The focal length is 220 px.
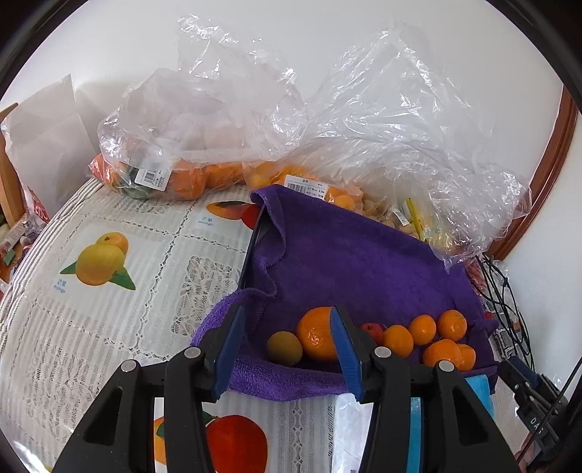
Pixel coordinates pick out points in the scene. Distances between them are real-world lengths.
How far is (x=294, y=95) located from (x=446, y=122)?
0.116 m

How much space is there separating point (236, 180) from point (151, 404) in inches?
11.10

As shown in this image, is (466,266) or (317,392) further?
(466,266)

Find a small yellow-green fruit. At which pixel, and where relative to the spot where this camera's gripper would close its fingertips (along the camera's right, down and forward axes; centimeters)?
(284,348), offset (-0.1, 3.0, 1.2)

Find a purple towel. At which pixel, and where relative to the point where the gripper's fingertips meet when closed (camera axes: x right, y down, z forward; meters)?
(349, 261), offset (0.073, -0.025, 0.126)

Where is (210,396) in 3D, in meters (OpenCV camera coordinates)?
(-0.027, 0.050, 0.062)

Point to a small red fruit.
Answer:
[371,328]

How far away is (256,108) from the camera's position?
0.497 feet

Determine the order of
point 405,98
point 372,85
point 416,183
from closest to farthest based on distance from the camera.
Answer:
point 405,98 → point 372,85 → point 416,183

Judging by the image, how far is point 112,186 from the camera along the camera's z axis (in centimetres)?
20.4

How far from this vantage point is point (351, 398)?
127mm

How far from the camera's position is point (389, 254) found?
0.966 ft

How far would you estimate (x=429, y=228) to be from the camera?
27.8 centimetres

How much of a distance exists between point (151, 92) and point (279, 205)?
0.184 meters

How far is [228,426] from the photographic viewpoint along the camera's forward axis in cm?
11.1

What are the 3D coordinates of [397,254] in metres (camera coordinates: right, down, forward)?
(0.161, 0.002, 0.298)

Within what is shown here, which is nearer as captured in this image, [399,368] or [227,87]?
[399,368]

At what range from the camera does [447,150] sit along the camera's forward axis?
0.112m

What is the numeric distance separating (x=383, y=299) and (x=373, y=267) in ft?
0.154

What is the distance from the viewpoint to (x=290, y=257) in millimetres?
231
